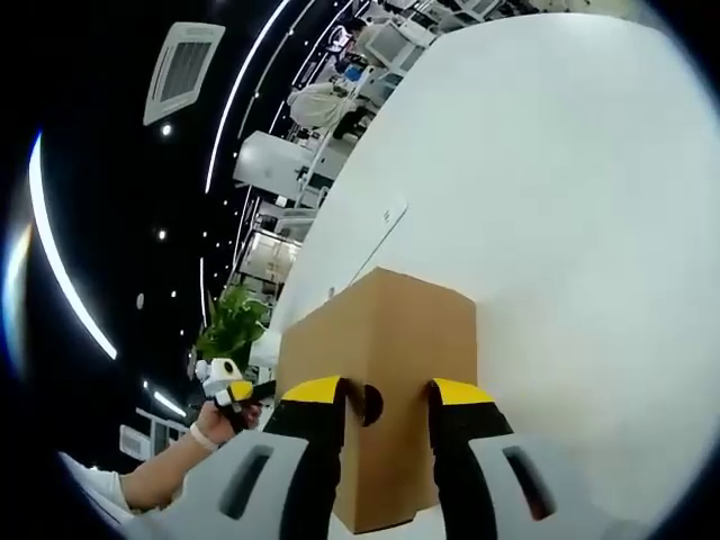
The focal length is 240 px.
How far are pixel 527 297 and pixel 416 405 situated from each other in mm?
90

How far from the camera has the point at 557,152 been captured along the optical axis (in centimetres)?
11.3

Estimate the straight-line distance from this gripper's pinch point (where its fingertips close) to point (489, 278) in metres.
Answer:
0.090

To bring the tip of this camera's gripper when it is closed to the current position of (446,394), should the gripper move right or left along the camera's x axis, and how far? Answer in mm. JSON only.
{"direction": "right", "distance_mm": 20}

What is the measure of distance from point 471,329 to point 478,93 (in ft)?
0.878

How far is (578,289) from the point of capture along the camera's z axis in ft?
0.302

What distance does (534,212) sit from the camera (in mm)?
128

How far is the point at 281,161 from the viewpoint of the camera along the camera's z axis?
425.8 cm

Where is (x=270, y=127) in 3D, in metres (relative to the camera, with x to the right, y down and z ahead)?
(-2.396, -3.385, 4.290)

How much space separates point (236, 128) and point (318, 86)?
130.15 inches

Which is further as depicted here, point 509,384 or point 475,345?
point 475,345

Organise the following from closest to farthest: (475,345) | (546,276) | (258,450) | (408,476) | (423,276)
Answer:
(258,450), (408,476), (546,276), (475,345), (423,276)

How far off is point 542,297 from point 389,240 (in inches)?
8.39

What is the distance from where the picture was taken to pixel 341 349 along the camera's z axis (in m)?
0.128

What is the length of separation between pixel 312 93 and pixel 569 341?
2419 millimetres

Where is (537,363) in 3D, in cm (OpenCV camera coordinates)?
(9.1, 5.0, 10.3)

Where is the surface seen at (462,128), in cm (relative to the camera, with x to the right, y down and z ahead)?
(10.0, -16.6, 21.8)

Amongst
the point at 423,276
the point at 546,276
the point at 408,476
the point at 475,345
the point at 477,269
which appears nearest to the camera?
the point at 408,476

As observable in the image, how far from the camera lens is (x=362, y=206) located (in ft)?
1.436

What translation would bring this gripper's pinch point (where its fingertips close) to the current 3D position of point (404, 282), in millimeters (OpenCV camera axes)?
(5, -51, 3)

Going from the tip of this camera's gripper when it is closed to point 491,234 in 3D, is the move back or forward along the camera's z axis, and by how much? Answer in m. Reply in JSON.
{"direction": "forward", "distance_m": 0.033}

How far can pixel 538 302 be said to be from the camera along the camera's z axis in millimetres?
114

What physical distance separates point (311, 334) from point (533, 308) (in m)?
0.163

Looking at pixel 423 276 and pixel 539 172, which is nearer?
pixel 539 172

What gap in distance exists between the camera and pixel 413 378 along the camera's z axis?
0.354ft

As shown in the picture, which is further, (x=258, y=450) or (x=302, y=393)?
(x=302, y=393)

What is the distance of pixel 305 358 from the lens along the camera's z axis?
18.1 cm
